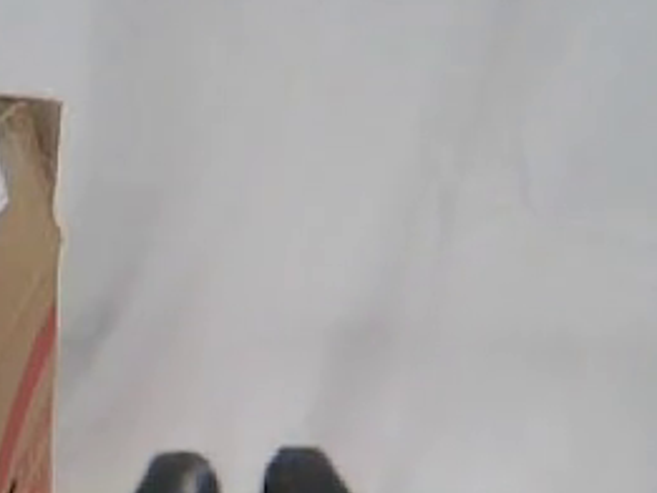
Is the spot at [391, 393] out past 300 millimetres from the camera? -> Yes.
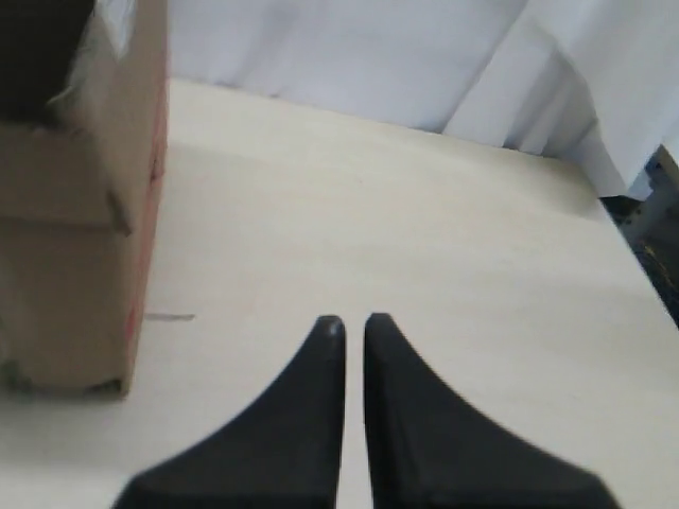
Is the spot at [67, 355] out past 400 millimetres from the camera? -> No.
